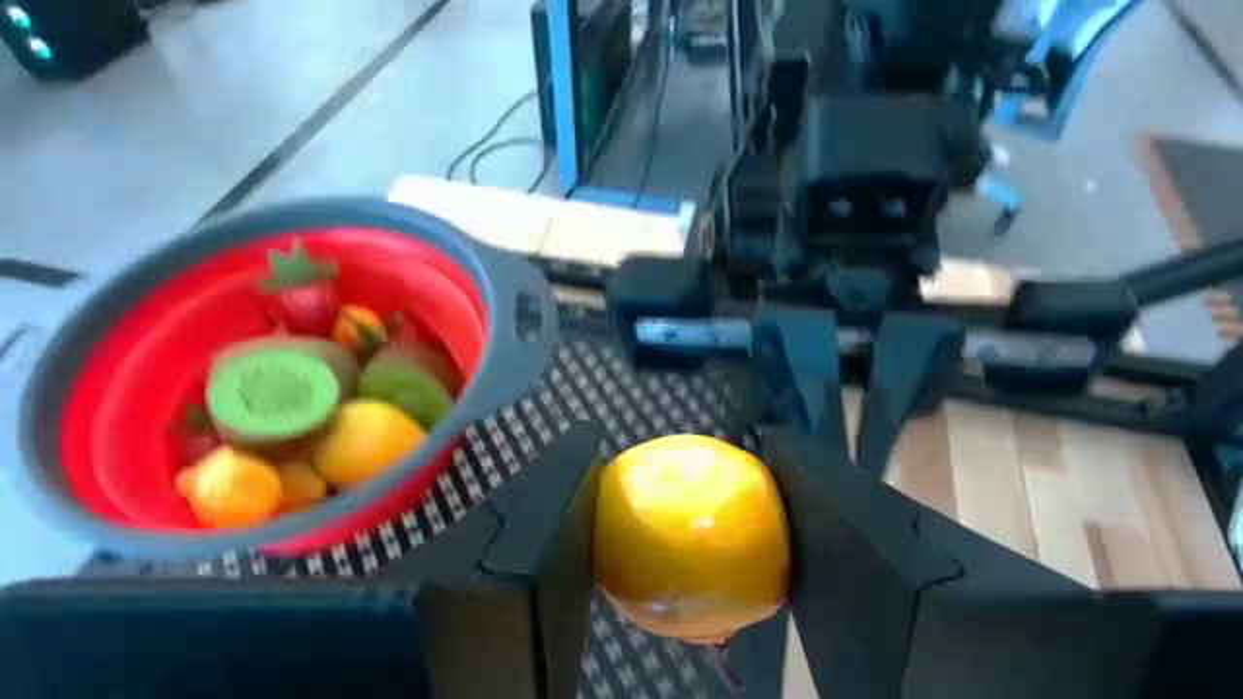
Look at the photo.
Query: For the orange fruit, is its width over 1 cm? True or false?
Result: true
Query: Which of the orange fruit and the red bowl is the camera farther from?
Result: red bowl
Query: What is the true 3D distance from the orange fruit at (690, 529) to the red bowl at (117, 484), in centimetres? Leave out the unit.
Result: 27.5
